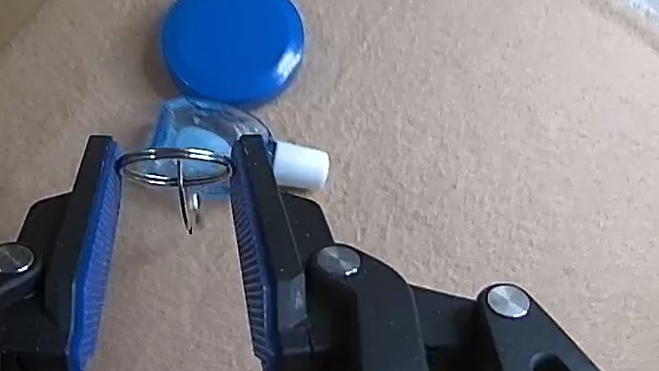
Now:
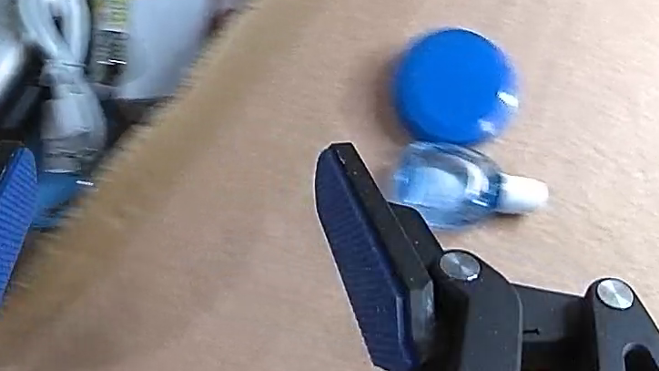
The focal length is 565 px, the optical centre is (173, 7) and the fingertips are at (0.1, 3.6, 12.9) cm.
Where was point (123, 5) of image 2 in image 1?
out of view
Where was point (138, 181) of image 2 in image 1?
out of view
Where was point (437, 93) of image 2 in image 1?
[207, 45]
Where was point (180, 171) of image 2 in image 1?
out of view
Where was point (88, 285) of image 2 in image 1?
out of view
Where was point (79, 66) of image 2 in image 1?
out of view
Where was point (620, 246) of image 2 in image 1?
[437, 237]
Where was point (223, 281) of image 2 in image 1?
out of view
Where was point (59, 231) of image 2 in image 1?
out of view
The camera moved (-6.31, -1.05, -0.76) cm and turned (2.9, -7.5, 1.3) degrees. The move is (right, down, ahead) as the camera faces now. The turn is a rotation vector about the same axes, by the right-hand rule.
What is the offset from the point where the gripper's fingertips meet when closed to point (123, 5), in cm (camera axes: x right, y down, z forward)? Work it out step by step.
Same point in image 1: out of view, so can't triangulate
Depth by eye ~ 22.4 cm
Right of the camera = (x - centre x) * depth / focal length = (123 - 173) * 22.4 / 565 = -2.0 cm
Down from the camera = (y - centre y) * depth / focal length = (5 - 7) * 22.4 / 565 = -0.1 cm
Offset = (right, down, depth) - fingertips = (-2.0, -0.1, 22.4) - (0.1, 3.6, 12.9) = (-2.1, -3.7, 9.5) cm
Between the fingers? no
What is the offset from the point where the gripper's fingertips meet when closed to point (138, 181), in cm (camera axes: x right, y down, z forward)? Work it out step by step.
Same point in image 1: out of view, so can't triangulate
Depth by eye ~ 16.8 cm
Right of the camera ~ -1.1 cm
Down from the camera ~ 5.4 cm
Offset = (right, down, depth) - fingertips = (-1.1, 5.4, 16.8) - (0.1, 3.6, 12.9) = (-1.2, 1.8, 3.9) cm
Between the fingers? no
